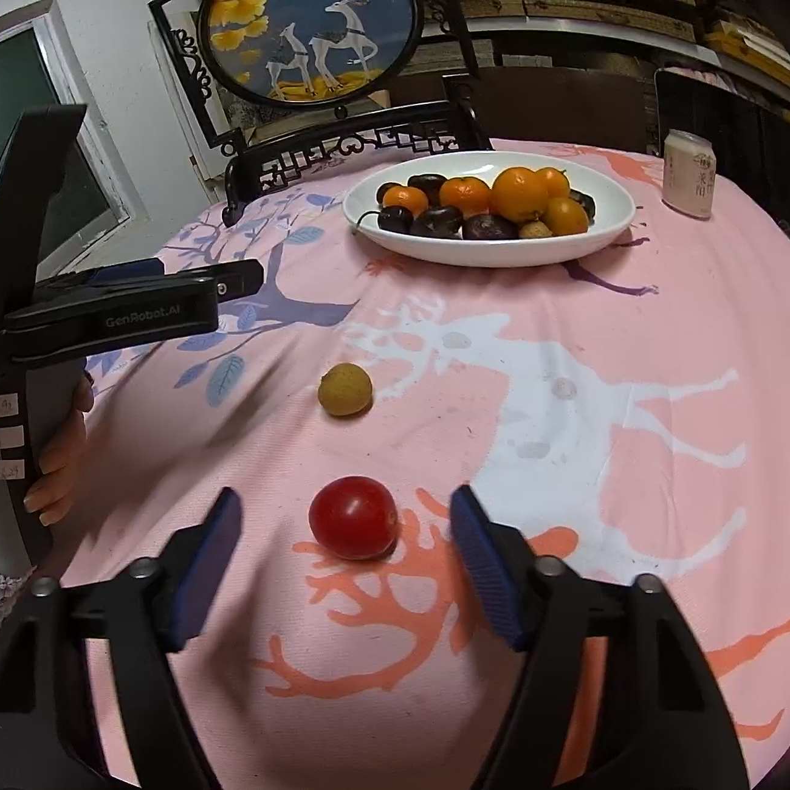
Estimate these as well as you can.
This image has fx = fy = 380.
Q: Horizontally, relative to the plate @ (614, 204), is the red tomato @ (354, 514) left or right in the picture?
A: left
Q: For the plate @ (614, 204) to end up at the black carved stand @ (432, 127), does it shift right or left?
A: left
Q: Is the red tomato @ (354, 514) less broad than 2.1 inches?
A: yes
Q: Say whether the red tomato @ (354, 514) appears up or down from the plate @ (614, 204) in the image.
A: down
